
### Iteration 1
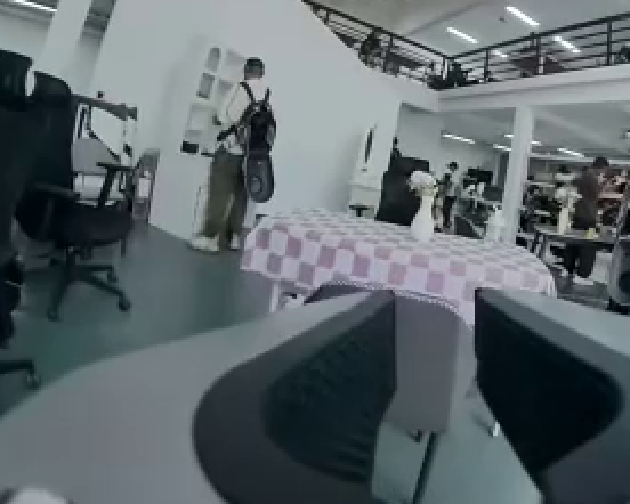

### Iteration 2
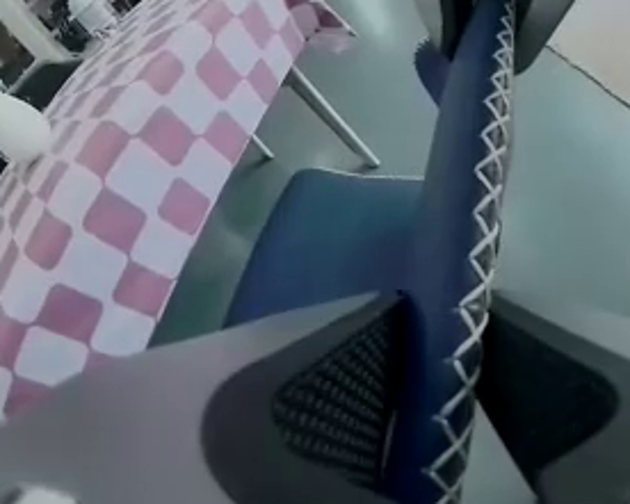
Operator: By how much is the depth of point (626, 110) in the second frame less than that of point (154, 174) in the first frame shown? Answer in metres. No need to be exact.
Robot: 2.9 metres
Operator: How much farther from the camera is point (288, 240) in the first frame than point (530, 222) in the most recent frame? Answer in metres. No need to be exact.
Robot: 0.6 metres
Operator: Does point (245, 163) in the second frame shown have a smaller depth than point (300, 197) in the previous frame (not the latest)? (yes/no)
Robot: Yes
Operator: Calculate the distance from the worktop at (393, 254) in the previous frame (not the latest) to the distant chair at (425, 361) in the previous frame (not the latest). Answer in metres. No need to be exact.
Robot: About 0.6 metres
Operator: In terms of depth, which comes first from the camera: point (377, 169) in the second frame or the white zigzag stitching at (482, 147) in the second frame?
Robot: The white zigzag stitching at (482, 147) in the second frame
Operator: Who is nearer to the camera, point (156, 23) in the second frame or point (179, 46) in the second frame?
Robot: Point (179, 46) in the second frame
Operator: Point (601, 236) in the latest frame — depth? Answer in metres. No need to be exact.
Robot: About 0.7 metres
